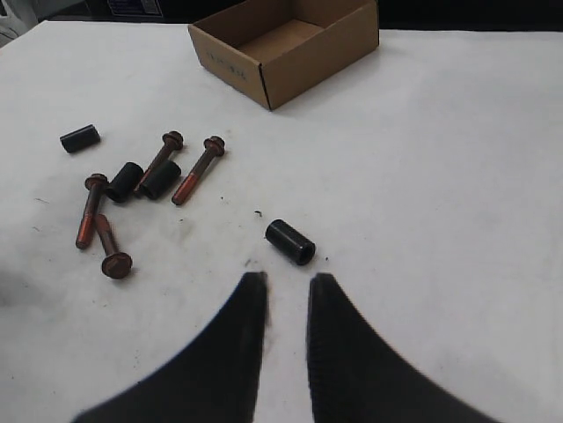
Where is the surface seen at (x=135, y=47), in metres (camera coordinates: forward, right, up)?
(0.609, -0.212, 0.203)

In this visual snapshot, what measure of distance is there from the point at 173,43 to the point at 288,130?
28.9 cm

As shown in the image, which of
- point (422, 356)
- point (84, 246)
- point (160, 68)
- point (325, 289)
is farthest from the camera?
point (160, 68)

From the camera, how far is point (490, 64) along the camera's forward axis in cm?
40.9

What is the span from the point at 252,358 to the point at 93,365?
0.219 metres

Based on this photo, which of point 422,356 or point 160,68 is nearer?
point 422,356

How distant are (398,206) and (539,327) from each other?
113 mm

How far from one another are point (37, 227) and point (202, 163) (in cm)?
14.9

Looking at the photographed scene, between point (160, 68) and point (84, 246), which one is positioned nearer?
point (84, 246)

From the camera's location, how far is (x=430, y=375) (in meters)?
0.222

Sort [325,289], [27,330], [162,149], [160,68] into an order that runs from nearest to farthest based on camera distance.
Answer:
[325,289]
[27,330]
[162,149]
[160,68]

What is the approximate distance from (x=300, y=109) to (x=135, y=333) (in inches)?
9.78

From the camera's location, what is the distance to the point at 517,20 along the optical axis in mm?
482

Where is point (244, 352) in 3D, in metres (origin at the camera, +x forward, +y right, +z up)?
(0.080, -0.008, -0.030)

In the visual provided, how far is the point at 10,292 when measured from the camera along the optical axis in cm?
32.0

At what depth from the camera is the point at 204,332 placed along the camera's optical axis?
8.7cm

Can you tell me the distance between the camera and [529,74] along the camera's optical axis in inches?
15.19

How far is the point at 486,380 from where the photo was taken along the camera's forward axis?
0.705 feet

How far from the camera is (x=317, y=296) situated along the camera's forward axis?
10.3 cm

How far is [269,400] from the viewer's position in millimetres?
228

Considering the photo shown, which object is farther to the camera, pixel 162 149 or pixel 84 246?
pixel 162 149

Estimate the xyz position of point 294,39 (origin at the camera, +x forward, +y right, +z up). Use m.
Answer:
(0.525, 0.009, 0.186)

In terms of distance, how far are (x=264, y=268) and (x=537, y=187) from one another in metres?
0.193
